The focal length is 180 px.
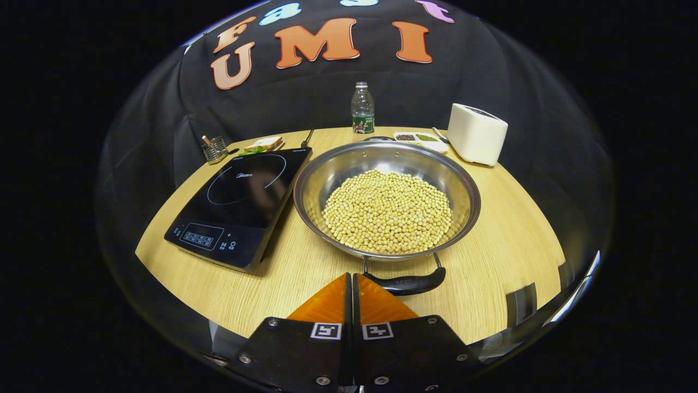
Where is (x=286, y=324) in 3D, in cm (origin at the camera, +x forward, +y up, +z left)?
(6.1, -6.9, 3.1)

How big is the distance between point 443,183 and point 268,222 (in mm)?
272

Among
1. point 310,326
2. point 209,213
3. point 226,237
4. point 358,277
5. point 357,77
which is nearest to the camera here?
point 310,326

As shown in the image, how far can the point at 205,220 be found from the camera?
0.204 meters

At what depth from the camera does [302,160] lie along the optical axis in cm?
33.0

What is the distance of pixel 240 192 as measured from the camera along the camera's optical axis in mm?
257

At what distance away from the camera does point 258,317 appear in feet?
0.439

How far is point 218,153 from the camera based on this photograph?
0.492m

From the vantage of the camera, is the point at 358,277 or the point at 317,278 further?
the point at 317,278

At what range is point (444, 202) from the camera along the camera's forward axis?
24.2 centimetres

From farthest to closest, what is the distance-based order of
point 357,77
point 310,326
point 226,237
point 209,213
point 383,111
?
point 383,111
point 357,77
point 209,213
point 226,237
point 310,326

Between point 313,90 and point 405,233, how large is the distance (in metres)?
0.693

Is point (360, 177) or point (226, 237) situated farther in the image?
point (360, 177)

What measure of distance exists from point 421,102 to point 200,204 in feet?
2.757

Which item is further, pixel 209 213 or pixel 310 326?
pixel 209 213

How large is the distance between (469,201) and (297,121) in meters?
0.733

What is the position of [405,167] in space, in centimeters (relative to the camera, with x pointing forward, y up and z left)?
(30.6, 6.8, -10.3)

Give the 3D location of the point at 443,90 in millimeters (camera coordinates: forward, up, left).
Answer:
(530, 542, -403)

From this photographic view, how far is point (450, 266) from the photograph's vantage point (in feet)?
0.583

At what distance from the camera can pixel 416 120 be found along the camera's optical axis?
65.9 cm

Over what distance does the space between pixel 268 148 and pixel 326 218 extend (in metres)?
0.360

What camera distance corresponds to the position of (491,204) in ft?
0.843

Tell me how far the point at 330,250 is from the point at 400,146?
9.26 inches
